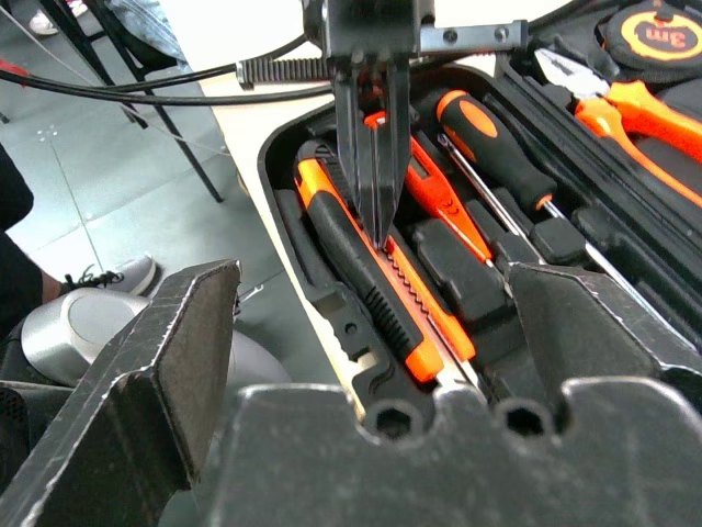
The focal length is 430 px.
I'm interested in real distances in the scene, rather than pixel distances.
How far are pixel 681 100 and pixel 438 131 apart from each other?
12.5 cm

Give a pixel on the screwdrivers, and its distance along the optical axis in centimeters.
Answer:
(493, 169), 22.1 centimeters

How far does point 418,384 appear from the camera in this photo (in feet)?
0.561

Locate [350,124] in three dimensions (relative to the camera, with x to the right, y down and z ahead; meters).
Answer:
(0.001, -0.058, 0.184)

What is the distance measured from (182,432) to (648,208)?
0.209 meters

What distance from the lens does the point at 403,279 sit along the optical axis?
0.190 meters

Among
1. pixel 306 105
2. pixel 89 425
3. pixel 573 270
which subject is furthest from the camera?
pixel 306 105

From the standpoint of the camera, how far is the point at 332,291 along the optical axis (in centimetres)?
18.4

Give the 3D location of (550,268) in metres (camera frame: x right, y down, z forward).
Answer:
(0.041, 0.001, 0.087)

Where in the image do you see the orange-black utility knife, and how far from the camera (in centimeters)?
(368,288), 18.3 centimeters

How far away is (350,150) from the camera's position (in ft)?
0.616

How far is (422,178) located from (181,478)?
0.181 m

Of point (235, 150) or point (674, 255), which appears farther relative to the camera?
point (235, 150)

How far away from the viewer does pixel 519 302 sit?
0.098 metres

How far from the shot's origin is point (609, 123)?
0.720 feet

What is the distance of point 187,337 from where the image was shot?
0.069m

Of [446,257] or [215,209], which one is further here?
[215,209]

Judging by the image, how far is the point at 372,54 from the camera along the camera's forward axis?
162mm

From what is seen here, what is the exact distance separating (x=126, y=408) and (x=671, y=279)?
7.97 inches
